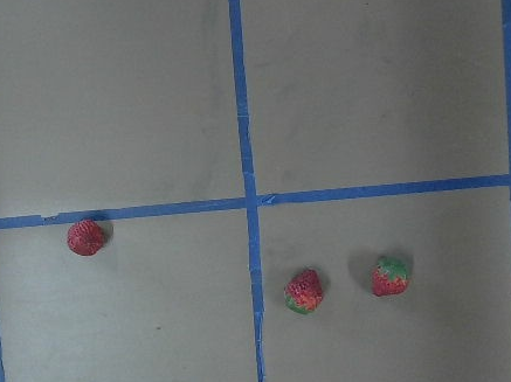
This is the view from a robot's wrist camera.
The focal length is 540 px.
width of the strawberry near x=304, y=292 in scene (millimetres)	36
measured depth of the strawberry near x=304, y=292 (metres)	0.466
